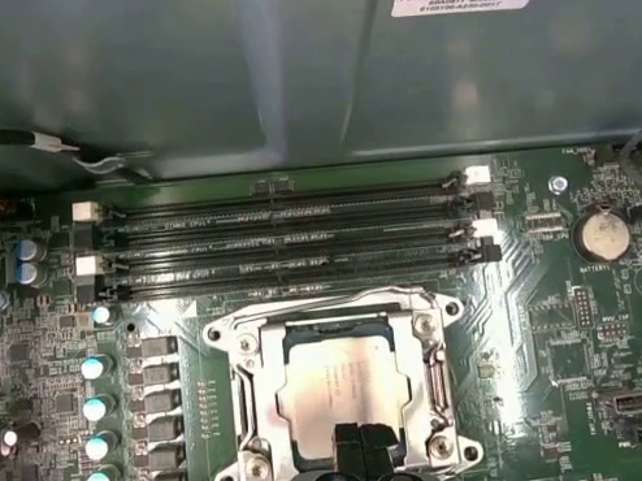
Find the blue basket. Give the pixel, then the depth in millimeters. blue basket not found
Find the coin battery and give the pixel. column 599, row 235
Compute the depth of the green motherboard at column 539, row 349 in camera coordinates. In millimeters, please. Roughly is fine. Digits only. 205
